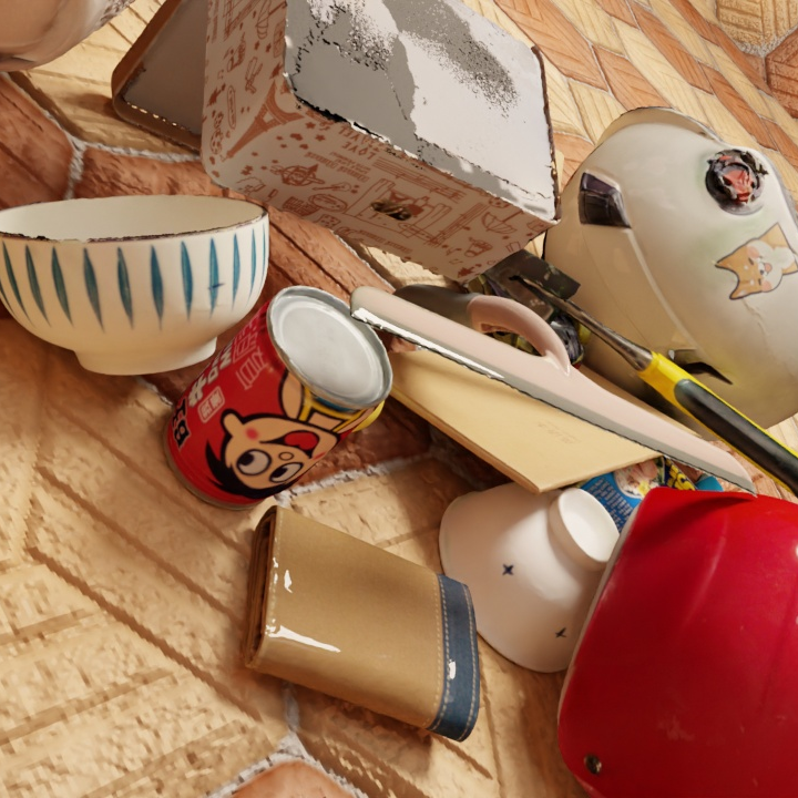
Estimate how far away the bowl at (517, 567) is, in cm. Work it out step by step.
Opposite edges: (528, 491), (529, 670)
Real size ~ 10.3 cm
Size in the image = sqrt((529 - 528)**2 + (670 - 491)**2) = 179 px
Focal length ~ 1020 px
Depth = focal length * real size / size in the image = 1020 * 10.3 / 179 = 58.7 cm
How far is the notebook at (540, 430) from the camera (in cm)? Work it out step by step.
Opposite edges: (393, 355), (638, 463)
Real size ~ 17.2 cm
Size in the image = sqrt((638 - 393)**2 + (463 - 355)**2) = 268 px
Depth = focal length * real size / size in the image = 1020 * 17.2 / 268 = 65.5 cm
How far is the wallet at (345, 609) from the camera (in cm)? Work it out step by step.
Opposite edges: (249, 582), (479, 662)
Real size ~ 11.3 cm
Size in the image = sqrt((479 - 249)**2 + (662 - 582)**2) = 244 px
Depth = focal length * real size / size in the image = 1020 * 11.3 / 244 = 47.2 cm
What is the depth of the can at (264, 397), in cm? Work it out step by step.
Opposite edges: (190, 490), (360, 320)
Real size ~ 10.9 cm
Size in the image = sqrt((360 - 190)**2 + (490 - 320)**2) = 240 px
Depth = focal length * real size / size in the image = 1020 * 10.9 / 240 = 46.3 cm
